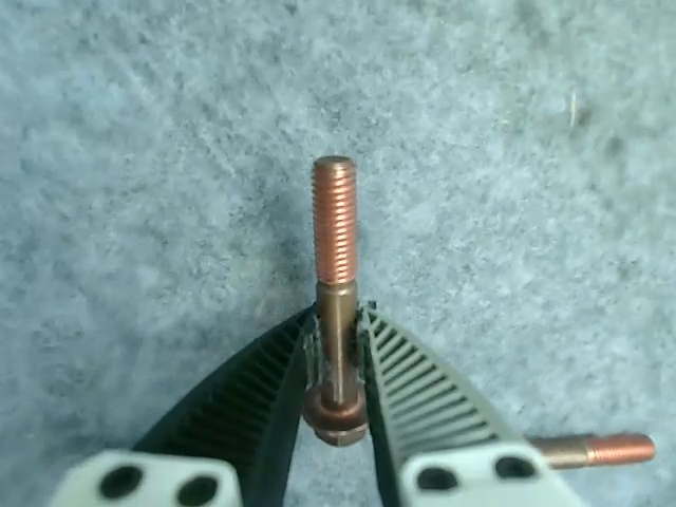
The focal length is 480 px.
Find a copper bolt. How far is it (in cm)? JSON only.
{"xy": [583, 451], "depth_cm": 16.4}
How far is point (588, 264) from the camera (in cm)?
14.7
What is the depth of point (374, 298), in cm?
14.1
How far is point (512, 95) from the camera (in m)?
0.127
